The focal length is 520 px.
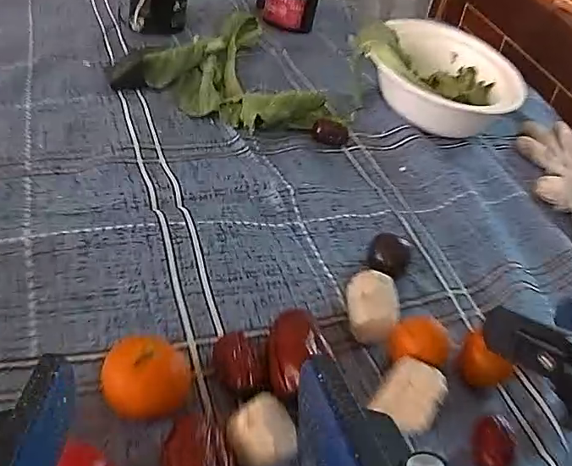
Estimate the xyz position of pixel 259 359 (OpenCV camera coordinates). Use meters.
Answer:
(-0.011, 0.054, 0.220)

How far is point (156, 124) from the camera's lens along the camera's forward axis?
351 millimetres

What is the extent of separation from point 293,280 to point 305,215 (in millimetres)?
53

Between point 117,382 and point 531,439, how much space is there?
0.671 feet

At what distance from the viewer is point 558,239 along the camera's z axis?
36.1 centimetres

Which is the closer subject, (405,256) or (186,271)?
(186,271)

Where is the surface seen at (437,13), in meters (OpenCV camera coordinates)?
(0.408, -0.548, 1.214)

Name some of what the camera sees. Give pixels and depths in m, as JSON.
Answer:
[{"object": "white peeled chunk", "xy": [260, 432], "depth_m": 0.186}, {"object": "mandarin", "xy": [145, 377], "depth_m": 0.187}, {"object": "bench", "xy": [21, 186], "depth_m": 0.276}]

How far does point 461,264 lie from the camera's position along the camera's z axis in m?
0.32

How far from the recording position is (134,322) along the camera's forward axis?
23.2 cm

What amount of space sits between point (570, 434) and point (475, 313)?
93 millimetres

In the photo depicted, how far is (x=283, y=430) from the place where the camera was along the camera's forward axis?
0.627ft

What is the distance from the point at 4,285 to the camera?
0.22 metres

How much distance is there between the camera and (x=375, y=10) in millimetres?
522

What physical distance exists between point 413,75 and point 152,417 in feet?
1.15

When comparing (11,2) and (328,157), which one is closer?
(328,157)

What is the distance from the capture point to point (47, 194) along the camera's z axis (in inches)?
10.88

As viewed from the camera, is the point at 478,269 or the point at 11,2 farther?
the point at 11,2
